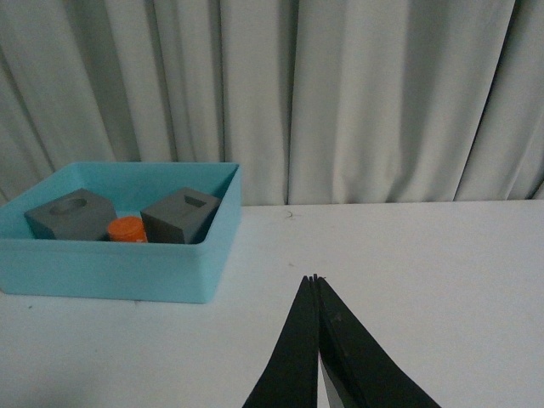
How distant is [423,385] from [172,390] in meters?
0.257

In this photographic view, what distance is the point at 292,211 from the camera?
634 millimetres

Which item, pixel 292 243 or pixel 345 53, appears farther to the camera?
pixel 292 243

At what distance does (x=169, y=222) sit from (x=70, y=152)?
0.286m

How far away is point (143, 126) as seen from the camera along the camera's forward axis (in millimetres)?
563

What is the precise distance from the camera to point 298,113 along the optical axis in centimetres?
54.2

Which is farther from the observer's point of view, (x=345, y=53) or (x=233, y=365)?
(x=345, y=53)

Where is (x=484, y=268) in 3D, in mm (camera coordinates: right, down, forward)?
(308, 87, 489)

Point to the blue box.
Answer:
(120,270)

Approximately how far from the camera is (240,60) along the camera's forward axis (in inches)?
19.65

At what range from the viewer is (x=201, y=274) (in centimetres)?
40.5

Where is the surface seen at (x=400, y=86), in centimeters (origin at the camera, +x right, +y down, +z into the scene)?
(20.4, -19.4, 53.6)

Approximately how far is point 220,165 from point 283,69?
0.187 meters

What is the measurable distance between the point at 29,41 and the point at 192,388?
1.736 ft

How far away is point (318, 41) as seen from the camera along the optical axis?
1.561 ft

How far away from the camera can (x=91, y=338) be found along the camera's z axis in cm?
39.8

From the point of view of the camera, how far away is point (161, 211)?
0.487 m

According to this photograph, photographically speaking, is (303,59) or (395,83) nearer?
(303,59)
